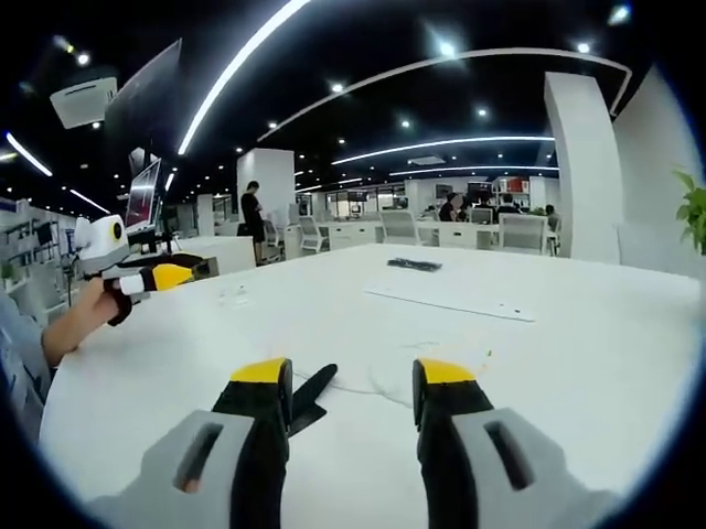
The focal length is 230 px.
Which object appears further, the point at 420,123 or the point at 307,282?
the point at 420,123

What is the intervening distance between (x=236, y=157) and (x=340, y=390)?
6.018 m

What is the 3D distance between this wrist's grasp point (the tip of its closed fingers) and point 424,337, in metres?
0.156

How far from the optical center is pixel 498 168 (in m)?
4.441

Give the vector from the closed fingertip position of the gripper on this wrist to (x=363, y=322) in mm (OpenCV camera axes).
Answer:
(5, 29, 188)

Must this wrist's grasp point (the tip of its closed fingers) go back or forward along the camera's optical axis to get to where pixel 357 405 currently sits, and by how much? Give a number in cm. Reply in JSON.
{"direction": "forward", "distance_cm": 3.3}

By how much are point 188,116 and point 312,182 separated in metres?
3.338

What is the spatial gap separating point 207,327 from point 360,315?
23.4 cm

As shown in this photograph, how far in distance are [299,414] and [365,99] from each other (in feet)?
13.196

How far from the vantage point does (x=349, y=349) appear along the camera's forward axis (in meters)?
0.245

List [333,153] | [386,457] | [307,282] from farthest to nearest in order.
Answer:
1. [333,153]
2. [307,282]
3. [386,457]

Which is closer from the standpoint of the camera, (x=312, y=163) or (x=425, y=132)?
(x=425, y=132)

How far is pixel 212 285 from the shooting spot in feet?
1.701

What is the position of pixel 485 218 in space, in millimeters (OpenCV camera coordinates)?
(2263, -724, 3424)

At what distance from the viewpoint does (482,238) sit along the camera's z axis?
2.094 m

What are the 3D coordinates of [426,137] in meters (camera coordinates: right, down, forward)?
(1.594, -2.669, 4.300)

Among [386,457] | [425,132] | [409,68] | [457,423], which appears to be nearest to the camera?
[457,423]

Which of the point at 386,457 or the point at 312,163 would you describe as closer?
the point at 386,457

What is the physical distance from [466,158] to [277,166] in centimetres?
444.6

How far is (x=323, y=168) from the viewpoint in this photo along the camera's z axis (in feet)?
17.177

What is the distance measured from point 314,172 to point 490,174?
4.304 metres

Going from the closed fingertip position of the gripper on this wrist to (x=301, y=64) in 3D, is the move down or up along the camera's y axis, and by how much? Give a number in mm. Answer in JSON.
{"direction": "up", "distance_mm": 2547}

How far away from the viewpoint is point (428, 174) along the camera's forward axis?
4.967 meters

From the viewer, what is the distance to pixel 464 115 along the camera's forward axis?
3153mm

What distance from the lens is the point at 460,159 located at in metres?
4.781

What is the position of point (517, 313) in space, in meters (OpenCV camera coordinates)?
(0.248, 0.078, 0.278)

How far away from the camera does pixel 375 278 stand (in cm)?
54.0
